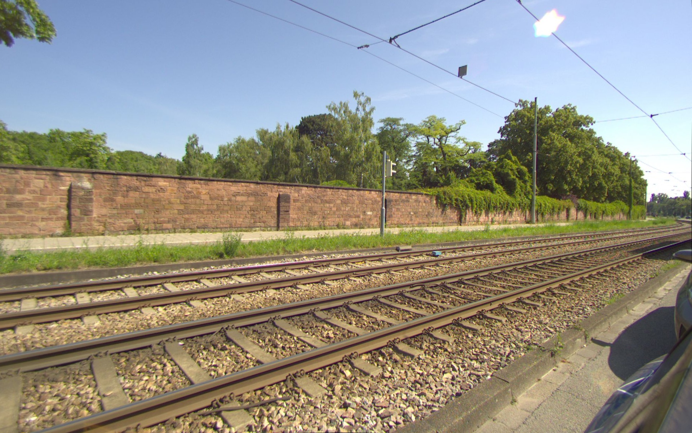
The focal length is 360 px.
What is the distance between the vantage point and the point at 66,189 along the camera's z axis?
11.1 meters

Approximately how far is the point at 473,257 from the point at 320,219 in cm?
829

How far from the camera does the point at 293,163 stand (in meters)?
48.2

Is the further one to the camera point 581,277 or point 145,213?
point 145,213

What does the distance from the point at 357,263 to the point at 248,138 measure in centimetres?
6250

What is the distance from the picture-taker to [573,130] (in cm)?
5500

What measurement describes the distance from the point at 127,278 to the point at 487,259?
9.38 metres

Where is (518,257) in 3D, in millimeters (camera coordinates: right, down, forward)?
(5614, 1366, 11335)

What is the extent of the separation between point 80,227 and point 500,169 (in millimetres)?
30978

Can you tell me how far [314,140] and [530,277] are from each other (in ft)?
172

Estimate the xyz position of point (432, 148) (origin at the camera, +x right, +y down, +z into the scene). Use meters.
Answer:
(12.76, -8.56, 50.20)

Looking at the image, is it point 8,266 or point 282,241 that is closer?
point 8,266

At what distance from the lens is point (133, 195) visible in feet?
40.2

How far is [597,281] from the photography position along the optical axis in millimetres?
7800

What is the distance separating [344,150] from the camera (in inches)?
1739

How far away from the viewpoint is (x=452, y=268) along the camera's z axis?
9.02 m

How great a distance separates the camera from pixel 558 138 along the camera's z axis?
45.6 metres

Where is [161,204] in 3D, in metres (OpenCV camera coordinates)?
(-6.45, -0.28, 12.82)

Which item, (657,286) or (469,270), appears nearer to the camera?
(657,286)

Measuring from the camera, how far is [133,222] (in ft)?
40.2

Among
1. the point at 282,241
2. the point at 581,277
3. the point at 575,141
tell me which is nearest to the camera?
the point at 581,277

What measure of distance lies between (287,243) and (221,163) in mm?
62239

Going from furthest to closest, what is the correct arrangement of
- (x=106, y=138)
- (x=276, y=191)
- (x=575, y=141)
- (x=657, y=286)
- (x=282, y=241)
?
1. (x=106, y=138)
2. (x=575, y=141)
3. (x=276, y=191)
4. (x=282, y=241)
5. (x=657, y=286)
